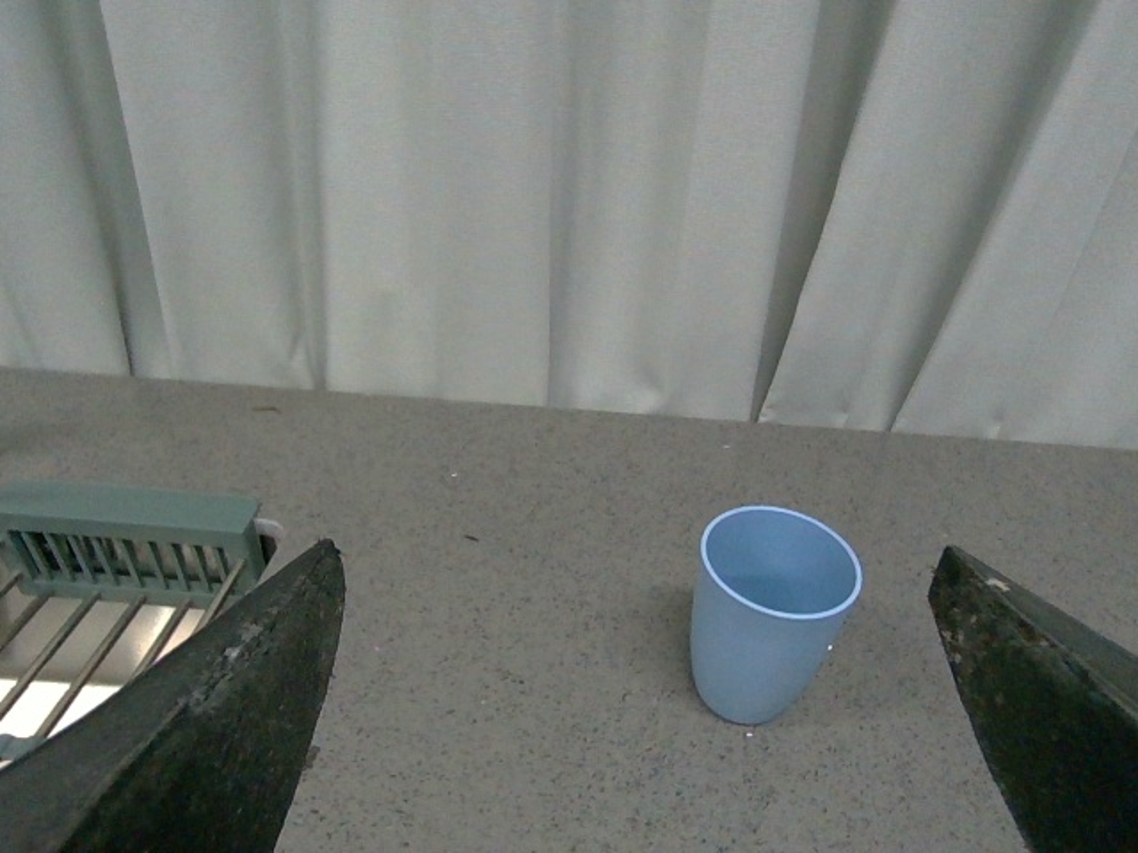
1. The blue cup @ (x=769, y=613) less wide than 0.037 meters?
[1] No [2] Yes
1
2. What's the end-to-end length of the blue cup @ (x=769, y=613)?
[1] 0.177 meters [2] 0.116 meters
2
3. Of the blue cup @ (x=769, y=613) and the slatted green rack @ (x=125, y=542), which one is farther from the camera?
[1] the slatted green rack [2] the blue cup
1
